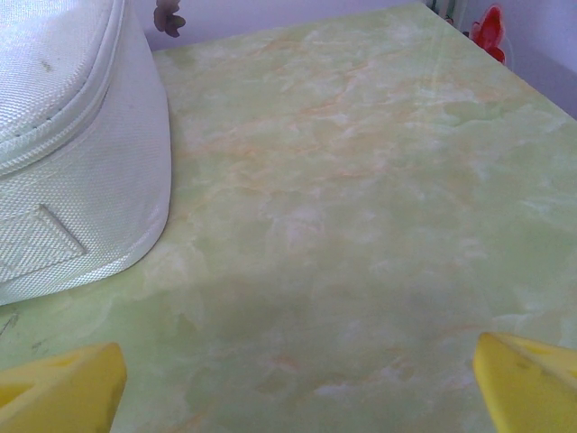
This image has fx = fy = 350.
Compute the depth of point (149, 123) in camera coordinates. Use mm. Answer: 197 mm
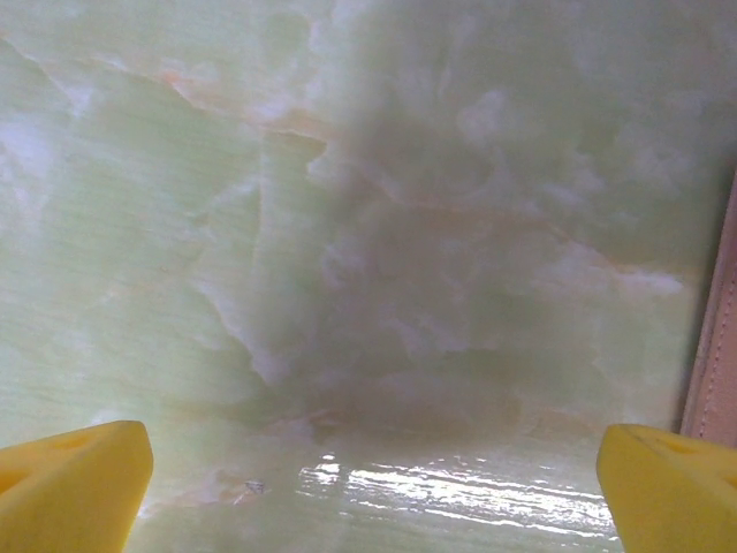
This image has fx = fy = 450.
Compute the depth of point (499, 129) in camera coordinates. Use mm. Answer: 118 mm
